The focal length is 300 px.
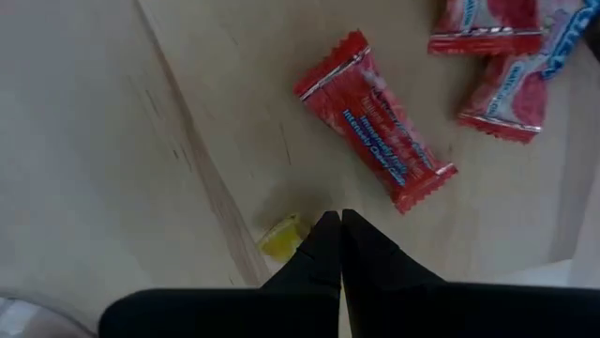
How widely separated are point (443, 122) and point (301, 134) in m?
0.049

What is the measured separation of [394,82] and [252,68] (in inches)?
1.72

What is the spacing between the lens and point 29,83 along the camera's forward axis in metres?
0.086

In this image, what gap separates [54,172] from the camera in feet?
0.327

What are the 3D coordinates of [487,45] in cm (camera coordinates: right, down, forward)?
(5.2, -3.5, 8.5)

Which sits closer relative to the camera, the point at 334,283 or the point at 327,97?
the point at 334,283

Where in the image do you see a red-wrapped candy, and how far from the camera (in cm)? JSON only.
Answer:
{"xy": [375, 123], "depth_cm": 9.4}

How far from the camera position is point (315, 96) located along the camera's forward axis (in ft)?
0.298

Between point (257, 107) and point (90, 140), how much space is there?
0.054 m

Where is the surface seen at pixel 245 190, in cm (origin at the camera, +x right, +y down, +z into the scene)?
(-2.0, 0.7, 10.9)

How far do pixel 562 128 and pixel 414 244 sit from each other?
0.068 metres

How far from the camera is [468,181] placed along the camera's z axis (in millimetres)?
116

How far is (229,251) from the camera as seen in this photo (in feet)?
0.399

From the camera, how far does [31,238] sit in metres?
0.111

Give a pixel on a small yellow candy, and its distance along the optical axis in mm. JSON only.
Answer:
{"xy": [282, 238], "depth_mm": 117}

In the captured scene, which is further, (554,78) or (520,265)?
(520,265)

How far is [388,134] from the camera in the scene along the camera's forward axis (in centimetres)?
9.5

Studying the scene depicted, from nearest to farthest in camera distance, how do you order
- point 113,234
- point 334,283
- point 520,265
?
1. point 334,283
2. point 113,234
3. point 520,265

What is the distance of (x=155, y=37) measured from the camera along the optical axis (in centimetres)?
8.4
